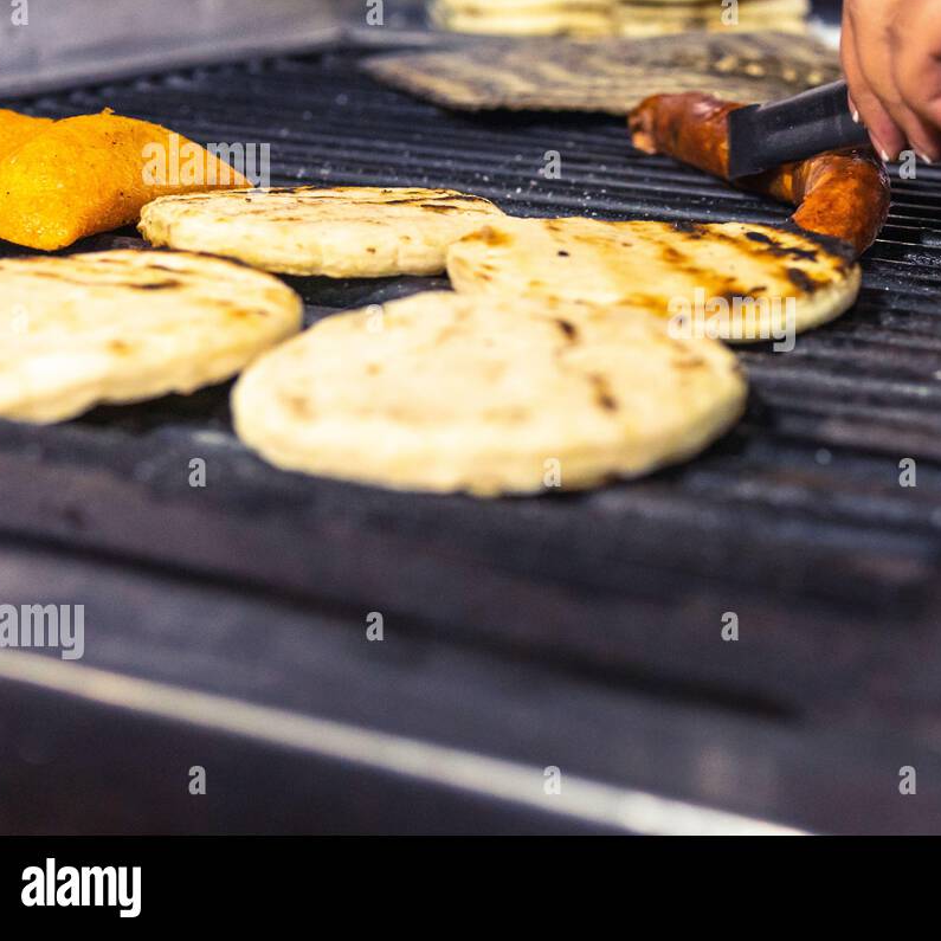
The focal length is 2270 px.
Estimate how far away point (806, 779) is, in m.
0.481
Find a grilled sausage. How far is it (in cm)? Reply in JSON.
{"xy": [803, 186], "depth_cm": 78.7}
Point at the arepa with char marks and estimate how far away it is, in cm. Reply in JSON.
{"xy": [664, 271], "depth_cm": 66.8}
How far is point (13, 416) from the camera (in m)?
0.579
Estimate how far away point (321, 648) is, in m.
0.518
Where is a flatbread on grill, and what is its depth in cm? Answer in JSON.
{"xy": [485, 394], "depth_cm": 55.8}
